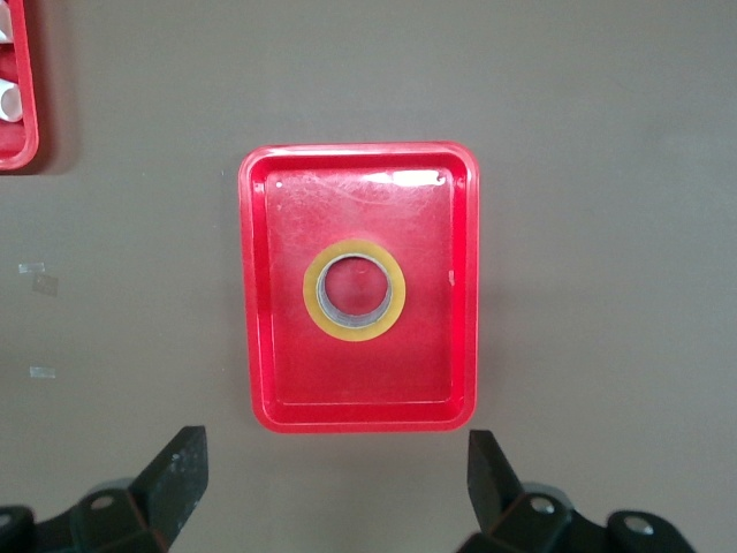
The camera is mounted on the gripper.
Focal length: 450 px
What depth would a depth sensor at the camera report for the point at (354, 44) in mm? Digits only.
496

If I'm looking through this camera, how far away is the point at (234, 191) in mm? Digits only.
521

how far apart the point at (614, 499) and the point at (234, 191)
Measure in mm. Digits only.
614

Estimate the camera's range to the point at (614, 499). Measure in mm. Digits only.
570

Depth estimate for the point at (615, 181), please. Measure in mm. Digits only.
514

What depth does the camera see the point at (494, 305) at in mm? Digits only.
536

